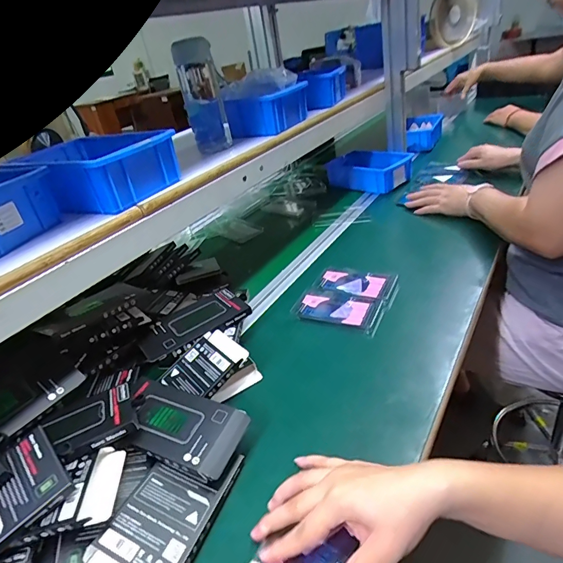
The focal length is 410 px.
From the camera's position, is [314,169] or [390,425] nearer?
[390,425]

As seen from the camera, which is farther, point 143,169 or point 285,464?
point 143,169

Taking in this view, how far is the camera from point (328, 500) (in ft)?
1.104

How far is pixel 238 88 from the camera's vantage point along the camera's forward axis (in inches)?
27.53

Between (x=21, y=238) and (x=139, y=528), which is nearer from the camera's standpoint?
(x=139, y=528)

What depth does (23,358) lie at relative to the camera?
0.477 meters

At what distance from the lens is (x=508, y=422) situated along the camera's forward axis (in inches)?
46.60

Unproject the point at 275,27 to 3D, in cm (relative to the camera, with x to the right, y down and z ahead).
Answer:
(-1.7, -68.9, 111.5)

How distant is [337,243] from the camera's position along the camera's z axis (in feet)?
2.868

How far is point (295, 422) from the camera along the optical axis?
46.5 cm

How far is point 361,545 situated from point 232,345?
0.883 ft

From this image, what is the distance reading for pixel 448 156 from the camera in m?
1.313

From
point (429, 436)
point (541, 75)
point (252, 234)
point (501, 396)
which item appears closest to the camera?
point (429, 436)

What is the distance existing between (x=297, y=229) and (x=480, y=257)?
0.391 metres

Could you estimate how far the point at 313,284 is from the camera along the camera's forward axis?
68.9cm

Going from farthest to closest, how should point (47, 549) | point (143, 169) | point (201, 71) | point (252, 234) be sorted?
point (252, 234)
point (201, 71)
point (143, 169)
point (47, 549)

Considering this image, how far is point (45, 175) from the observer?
1.481 ft

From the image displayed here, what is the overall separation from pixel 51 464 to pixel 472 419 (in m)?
1.060

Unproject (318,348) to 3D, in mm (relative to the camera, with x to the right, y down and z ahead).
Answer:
(51, 92, 566)

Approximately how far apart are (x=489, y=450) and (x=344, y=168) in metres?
0.816

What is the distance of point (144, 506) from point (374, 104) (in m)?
1.116

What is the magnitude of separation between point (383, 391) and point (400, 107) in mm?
856

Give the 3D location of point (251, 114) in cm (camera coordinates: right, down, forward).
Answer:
(-5.0, -28.3, 69.7)
